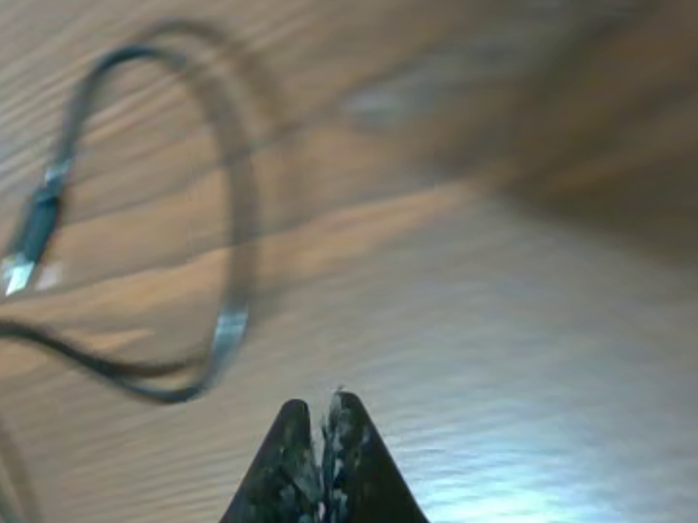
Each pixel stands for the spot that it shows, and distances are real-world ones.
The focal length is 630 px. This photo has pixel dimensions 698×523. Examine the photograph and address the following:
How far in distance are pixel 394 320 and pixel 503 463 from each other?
5.0 centimetres

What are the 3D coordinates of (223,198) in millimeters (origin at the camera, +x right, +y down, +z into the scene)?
(-43, -22, 213)

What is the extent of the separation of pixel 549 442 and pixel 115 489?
156mm

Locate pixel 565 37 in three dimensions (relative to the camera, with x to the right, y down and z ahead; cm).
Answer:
(5.9, -6.2, 17.4)

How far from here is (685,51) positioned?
16.4 centimetres

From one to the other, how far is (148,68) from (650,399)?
0.193m

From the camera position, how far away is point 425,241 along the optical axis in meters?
0.189

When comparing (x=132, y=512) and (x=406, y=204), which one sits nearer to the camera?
(x=406, y=204)

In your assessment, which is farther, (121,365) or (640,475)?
(121,365)

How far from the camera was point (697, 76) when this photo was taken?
16.4 cm

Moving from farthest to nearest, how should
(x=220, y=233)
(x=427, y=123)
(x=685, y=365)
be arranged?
(x=220, y=233), (x=427, y=123), (x=685, y=365)

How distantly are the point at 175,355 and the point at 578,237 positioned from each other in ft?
0.453

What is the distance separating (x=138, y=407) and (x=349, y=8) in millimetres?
157

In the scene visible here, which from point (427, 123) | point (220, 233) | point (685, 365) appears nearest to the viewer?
point (685, 365)

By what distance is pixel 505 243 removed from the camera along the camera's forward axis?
181 millimetres

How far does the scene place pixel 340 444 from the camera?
8.1 centimetres

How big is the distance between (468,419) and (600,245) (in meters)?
0.061

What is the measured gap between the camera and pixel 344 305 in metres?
0.198

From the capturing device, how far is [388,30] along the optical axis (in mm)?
192

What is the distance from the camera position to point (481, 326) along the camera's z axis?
0.603ft

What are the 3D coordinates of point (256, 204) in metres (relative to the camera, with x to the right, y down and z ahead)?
(-0.031, -0.019, 0.209)

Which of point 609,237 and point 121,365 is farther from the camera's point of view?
point 121,365

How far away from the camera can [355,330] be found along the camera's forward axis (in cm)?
19.7
